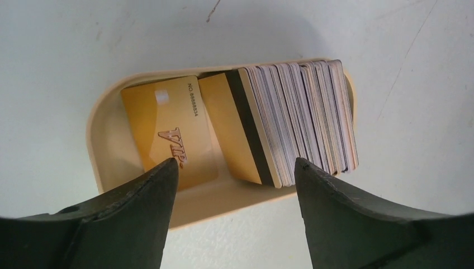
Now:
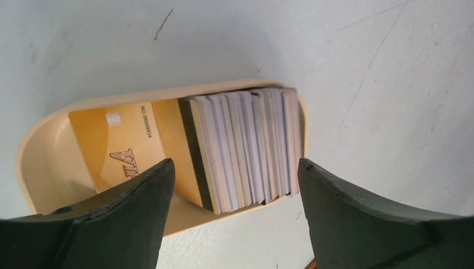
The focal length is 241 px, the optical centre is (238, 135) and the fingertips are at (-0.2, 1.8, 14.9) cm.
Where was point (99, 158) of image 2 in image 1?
[148, 137]
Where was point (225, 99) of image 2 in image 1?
[275, 68]
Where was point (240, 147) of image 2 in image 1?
[294, 119]
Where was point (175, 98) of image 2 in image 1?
[224, 71]
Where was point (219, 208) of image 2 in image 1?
[281, 181]
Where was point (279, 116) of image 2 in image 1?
[328, 88]
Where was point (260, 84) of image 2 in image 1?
[306, 60]
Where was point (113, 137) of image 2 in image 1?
[161, 115]
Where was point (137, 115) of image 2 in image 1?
[184, 92]
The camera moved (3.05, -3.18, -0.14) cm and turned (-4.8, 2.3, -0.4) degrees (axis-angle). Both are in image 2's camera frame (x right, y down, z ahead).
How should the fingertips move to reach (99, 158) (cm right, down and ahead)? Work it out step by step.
Match in image 1: (148, 137)
Lens distortion: small
Without the rotation = (148, 137) rotated by (4.8, -2.3, 0.4) degrees = (137, 116)
Shift in y = 116 - 158 = -42 px
Pixels from centre = 116 - 135 = -19 px
Depth = (focal length · move down - pixels from centre · move ahead) / shift = (241 · (-3.18) - (-19) · (-0.14)) / (-42) = (-766.38 - 2.66) / (-42) = -769.04 / (-42) = 18.3 cm
Right of the camera = (x - centre x) · depth / focal length = (99 - 238) · 18.3 / 241 = -10.6 cm
Down from the camera = (y - centre y) · depth / focal length = (158 - 135) · 18.3 / 241 = 1.7 cm
From the fingertips = (right, down, depth) - fingertips = (-10.6, 1.7, 18.3) - (-0.2, 1.8, 14.9) = (-10.4, -0.1, 3.4) cm
Between the fingers? no
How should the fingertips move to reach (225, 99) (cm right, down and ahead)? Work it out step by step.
Match in image 1: (275, 68)
Lens distortion: small
Without the rotation = (275, 68) rotated by (4.8, -2.3, 0.4) degrees = (267, 46)
Shift in y = 46 - 99 = -53 px
Pixels from centre = 46 - 135 = -89 px
Depth = (focal length · move down - pixels from centre · move ahead) / shift = (241 · (-3.18) - (-89) · (-0.14)) / (-53) = (-766.38 - 12.46) / (-53) = -778.84 / (-53) = 14.7 cm
Right of the camera = (x - centre x) · depth / focal length = (225 - 238) · 14.7 / 241 = -0.8 cm
Down from the camera = (y - centre y) · depth / focal length = (99 - 135) · 14.7 / 241 = -2.2 cm
From the fingertips = (right, down, depth) - fingertips = (-0.8, -2.2, 14.7) - (-0.2, 1.8, 14.9) = (-0.6, -4.0, -0.2) cm
Between the fingers? no
